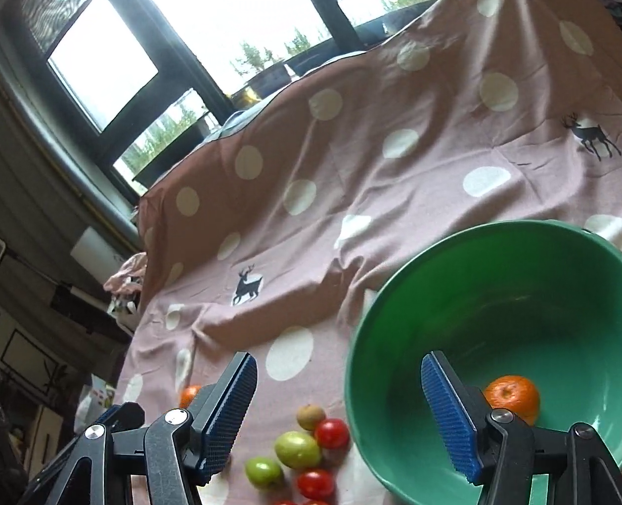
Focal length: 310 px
A straight line from the small brownish fruit at (310,416) to the single orange at (513,397) would be 16.9 cm long.
In terms of distance to the camera, between the surface at (163,384) and the small brownish fruit at (310,416) the larger belongs to the surface at (163,384).
Between the surface at (281,281) and the single orange at (513,397), the lens is nearest to the single orange at (513,397).
The surface at (446,106) appears at a camera distance of 43.8 cm.
The z-distance from the camera to the surface at (285,407) is 28.5 cm.
The distance from the camera to the surface at (527,344) is 18.7 cm.
